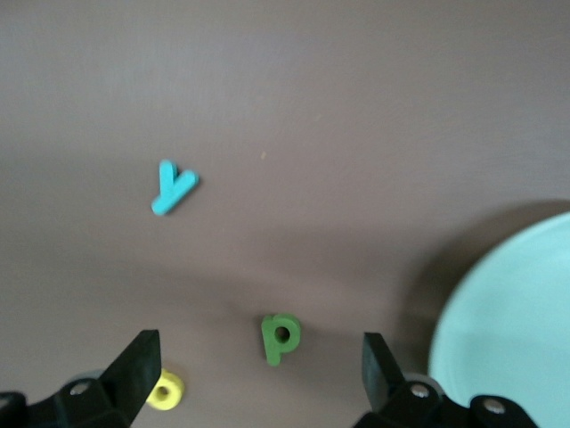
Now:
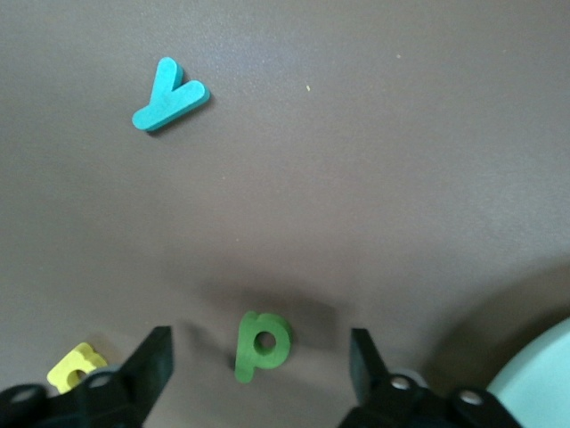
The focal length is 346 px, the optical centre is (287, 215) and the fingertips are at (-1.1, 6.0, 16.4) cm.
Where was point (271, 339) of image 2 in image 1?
[286, 331]
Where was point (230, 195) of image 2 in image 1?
[230, 240]
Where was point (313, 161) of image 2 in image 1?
[280, 202]
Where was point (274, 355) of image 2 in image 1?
[291, 341]
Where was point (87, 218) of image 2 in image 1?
[138, 280]
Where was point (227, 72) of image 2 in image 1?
[207, 160]
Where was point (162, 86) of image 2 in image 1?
[166, 181]
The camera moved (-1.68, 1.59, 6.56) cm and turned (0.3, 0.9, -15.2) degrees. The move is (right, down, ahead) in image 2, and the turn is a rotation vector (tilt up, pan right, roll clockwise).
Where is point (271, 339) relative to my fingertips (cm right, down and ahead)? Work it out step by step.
Match in image 1: (286, 331)
Lens distortion: small
With the camera's turn undone = (286, 331) rotated by (-0.3, -0.9, 15.2) degrees = (250, 328)
Disparity in x = 250 − 271 = -21 px
Pixels from centre = 250 − 287 = -37 px
Depth = (focal length × move right − pixels from centre × move ahead) / disparity = (346 × (-1.68) − (-37) × 6.56) / (-21) = (-581.28 − (-242.72)) / (-21) = -338.56 / (-21) = 16.1 cm
Right of the camera = (x − centre x) × depth / focal length = (271 − 287) × 16.1 / 346 = -0.7 cm
Down from the camera = (y − centre y) × depth / focal length = (339 − 215) × 16.1 / 346 = 5.8 cm
From the fingertips = (right, down, depth) − fingertips = (-0.7, 5.8, 16.1) − (-1.1, 6.0, 16.4) = (0.4, -0.2, -0.3) cm
Would closing now pinch that exact spot? yes
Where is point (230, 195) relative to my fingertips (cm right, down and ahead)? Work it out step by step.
Match in image 1: (230, 240)
Lens distortion: small
With the camera's turn undone = (230, 240) rotated by (-0.3, -0.9, 15.2) degrees = (220, 225)
Disparity in y = 225 − 195 = 30 px
Pixels from centre = 225 − 215 = 10 px
Depth = (focal length × move down − pixels from centre × move ahead) / disparity = (346 × 1.59 − 10 × 6.56) / 30 = (550.14 − 65.6) / 30 = 484.54 / 30 = 16.2 cm
Right of the camera = (x − centre x) × depth / focal length = (230 − 287) × 16.2 / 346 = -2.7 cm
Down from the camera = (y − centre y) × depth / focal length = (195 − 215) × 16.2 / 346 = -0.9 cm
From the fingertips = (right, down, depth) − fingertips = (-2.7, -0.9, 16.2) − (-1.1, 6.0, 16.4) = (-1.6, -6.9, -0.2) cm
Would closing now pinch that exact spot? no
